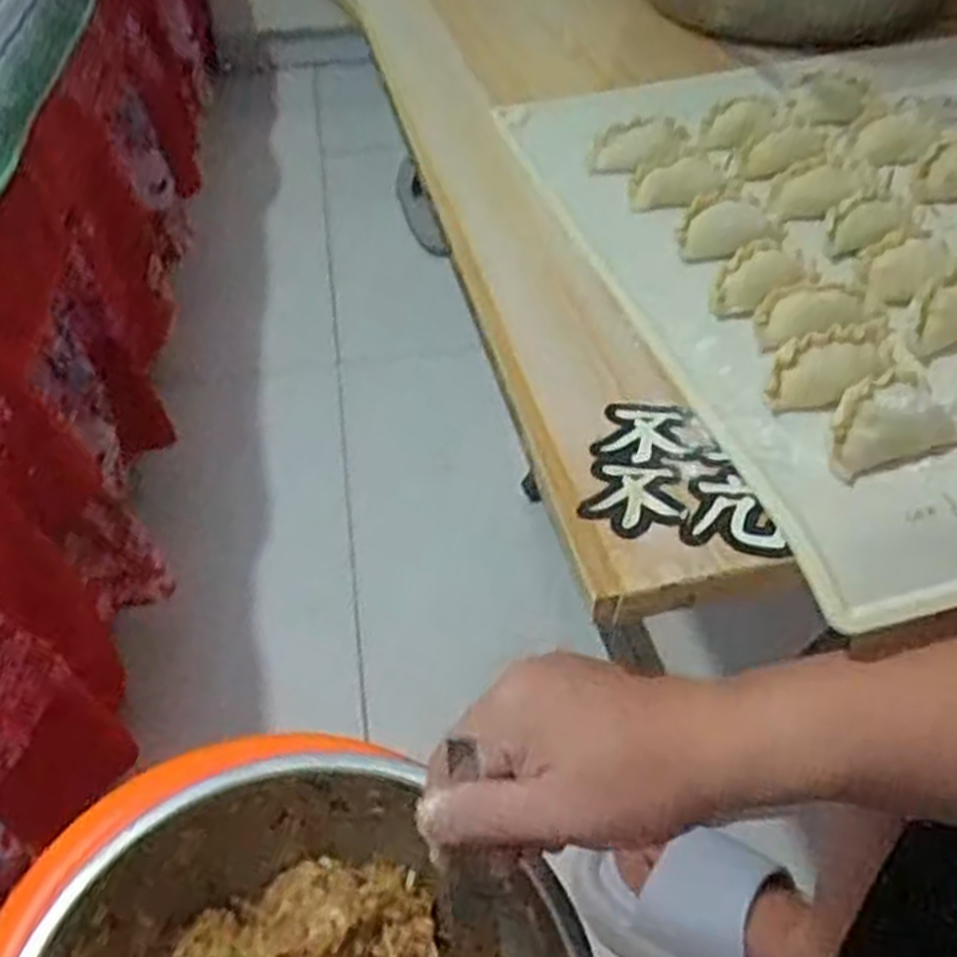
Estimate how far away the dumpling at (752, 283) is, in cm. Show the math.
Edges: (712, 311), (795, 252)
True size ≈ 4.6 cm
Size in pixels = √((795 - 712)² + (311 - 252)²) = 102 px
Focal length ≈ 960 px
Depth = focal length · true size / size in pixels = 960 · 4.6 / 102 = 43.3 cm
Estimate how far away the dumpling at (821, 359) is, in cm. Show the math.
Edges: (764, 390), (893, 350)
True size ≈ 5.4 cm
Size in pixels = √((893 - 764)² + (390 - 350)²) = 135 px
Depth = focal length · true size / size in pixels = 960 · 5.4 / 135 = 38.4 cm
